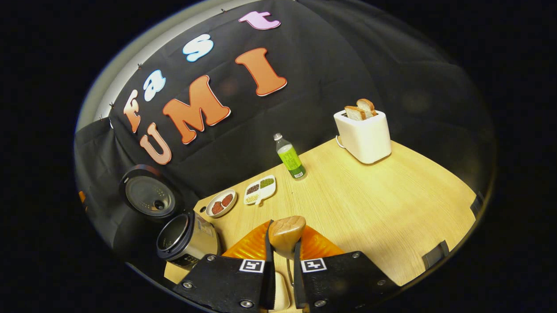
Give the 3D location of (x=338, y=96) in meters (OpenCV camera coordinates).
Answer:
(0.312, -0.359, 0.635)

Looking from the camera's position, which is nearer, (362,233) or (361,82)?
(362,233)

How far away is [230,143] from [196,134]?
0.721 feet

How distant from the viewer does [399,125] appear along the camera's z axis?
0.577 metres

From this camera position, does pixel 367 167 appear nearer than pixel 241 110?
Yes

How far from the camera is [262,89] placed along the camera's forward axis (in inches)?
24.75

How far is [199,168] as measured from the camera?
813mm

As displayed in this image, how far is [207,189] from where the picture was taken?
0.897 m

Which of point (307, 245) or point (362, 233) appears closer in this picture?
point (307, 245)

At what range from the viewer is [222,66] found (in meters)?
0.554

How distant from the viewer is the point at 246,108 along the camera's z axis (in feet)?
2.194

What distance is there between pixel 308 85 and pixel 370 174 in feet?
1.800

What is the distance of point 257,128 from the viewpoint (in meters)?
0.718

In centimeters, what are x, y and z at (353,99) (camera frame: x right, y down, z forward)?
(40.2, -35.6, 63.4)

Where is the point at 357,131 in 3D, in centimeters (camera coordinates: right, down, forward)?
(22.1, -8.2, 35.0)

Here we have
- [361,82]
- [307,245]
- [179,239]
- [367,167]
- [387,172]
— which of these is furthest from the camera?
[361,82]

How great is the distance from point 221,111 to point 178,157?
0.464m

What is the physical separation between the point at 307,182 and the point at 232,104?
0.557m

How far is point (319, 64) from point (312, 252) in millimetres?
801

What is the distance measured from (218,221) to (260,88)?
742 millimetres

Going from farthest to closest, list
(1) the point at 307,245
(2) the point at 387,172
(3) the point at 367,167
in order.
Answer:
(3) the point at 367,167, (2) the point at 387,172, (1) the point at 307,245

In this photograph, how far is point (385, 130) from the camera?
31.6 cm

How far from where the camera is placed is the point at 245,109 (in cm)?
67.2
